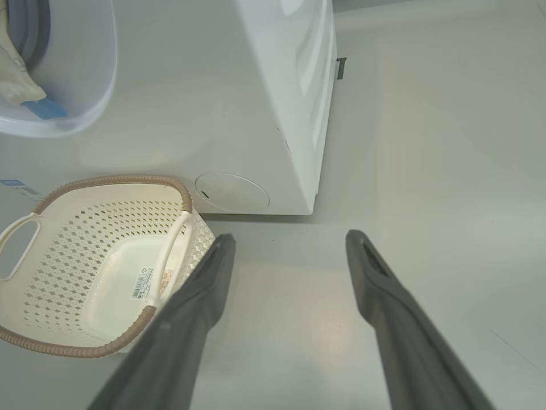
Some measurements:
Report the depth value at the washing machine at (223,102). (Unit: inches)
around 10.0 inches

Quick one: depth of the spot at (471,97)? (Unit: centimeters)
around 46.9 centimeters

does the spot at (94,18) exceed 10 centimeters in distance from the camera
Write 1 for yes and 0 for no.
1

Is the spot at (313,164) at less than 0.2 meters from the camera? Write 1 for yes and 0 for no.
0

